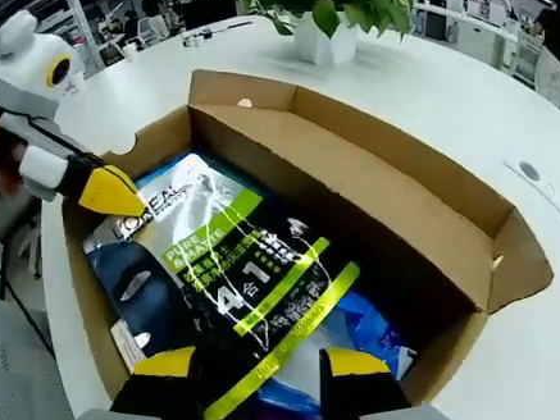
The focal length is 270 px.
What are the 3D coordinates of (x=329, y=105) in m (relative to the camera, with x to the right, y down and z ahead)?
(0.061, -0.126, 0.305)

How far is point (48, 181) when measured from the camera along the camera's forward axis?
124 mm

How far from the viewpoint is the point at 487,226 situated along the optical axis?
0.20 m

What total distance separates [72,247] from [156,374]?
0.13 m

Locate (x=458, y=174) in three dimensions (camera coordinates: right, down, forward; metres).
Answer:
(0.168, -0.036, 0.214)

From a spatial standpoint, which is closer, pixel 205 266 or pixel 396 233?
pixel 396 233

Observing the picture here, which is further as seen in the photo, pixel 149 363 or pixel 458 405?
pixel 458 405

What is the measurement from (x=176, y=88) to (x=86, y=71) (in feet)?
5.47

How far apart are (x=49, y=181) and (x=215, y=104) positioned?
0.632 ft

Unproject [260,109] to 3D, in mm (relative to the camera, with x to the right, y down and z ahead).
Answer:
(-21, -120, 305)

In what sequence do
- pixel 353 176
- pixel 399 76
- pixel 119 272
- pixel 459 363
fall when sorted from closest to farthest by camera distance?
pixel 459 363 < pixel 119 272 < pixel 353 176 < pixel 399 76

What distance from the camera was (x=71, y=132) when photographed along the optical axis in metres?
0.54

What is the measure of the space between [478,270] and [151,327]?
0.19m

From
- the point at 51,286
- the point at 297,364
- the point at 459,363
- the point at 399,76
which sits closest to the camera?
the point at 459,363

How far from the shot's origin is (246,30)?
0.94m

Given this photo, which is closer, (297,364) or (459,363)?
(459,363)

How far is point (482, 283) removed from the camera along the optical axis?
11.1 centimetres

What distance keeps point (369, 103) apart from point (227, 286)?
0.37 m

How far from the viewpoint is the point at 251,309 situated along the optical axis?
13.2 centimetres

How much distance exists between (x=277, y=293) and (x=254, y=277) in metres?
0.02

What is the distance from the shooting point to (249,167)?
21.4 centimetres

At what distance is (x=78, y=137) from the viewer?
19.37 inches

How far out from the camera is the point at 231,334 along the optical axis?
122mm
